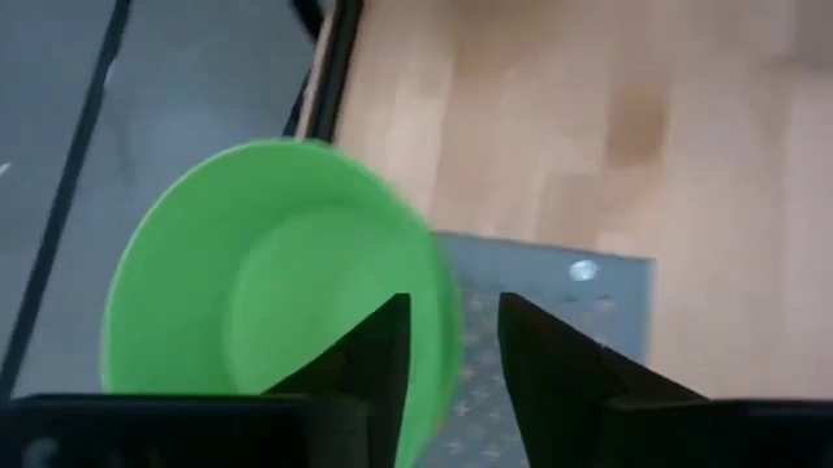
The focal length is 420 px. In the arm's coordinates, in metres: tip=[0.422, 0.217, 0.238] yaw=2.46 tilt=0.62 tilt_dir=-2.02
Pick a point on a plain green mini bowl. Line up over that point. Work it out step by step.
Plain green mini bowl: pixel (279, 245)
Spot straight below the gripper: (474, 327)
Error right in the image ≈ -0.073 m
Error up in the image ≈ 0.030 m
Image right, in the arm's axes = (cos(yaw), sin(yaw)) = (cos(2.46), sin(2.46)) = (-0.777, 0.630)
Image up, in the arm's axes = (-sin(yaw), cos(yaw)) = (-0.630, -0.777)
Move = error right · image right + error up · image up = -0.073 · (-0.777, 0.630) + 0.030 · (-0.630, -0.777) = (0.038, -0.069) m
Target = tip + move = (0.422, 0.217) + (0.038, -0.069) = (0.460, 0.148) m
Distance to move = √(0.038² + (-0.069)²) = 0.079 m
Already lined up (within 0.02 m)? 0.079 ≥ 0.02, so no
